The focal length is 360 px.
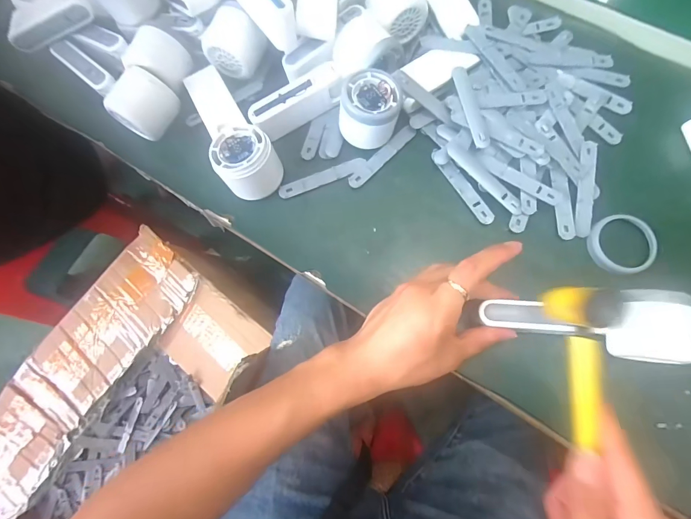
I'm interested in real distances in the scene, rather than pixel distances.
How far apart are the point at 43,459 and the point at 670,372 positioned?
0.814 meters

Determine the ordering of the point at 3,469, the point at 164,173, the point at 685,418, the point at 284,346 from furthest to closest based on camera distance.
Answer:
the point at 3,469 > the point at 284,346 > the point at 164,173 > the point at 685,418

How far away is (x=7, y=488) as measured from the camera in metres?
0.540

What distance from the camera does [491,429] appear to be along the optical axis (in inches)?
20.46

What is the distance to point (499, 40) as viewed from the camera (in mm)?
383

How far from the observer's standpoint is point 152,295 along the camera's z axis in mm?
607

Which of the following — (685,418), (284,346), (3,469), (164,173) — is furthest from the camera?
(3,469)

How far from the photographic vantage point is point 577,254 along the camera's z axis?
0.342 m

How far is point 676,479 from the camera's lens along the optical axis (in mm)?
289

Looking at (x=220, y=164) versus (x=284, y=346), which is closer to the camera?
(x=220, y=164)

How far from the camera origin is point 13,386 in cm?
58.7

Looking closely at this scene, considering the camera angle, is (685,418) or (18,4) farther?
(18,4)

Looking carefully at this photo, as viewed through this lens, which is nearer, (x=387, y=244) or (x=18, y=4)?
(x=387, y=244)

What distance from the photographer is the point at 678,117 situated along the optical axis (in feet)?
1.186

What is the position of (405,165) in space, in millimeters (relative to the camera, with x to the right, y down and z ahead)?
(62, -98, 375)

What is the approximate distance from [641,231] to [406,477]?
42.5 centimetres

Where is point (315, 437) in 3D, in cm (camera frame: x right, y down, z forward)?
(-3.6, 21.9, 44.3)

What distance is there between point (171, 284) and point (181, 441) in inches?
14.29

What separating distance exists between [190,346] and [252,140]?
15.28 inches

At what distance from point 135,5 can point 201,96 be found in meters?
0.116

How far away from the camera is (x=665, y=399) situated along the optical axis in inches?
12.01

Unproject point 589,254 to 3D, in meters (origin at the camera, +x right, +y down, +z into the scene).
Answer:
(0.232, -0.005, 0.339)

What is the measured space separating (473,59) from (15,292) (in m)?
0.821
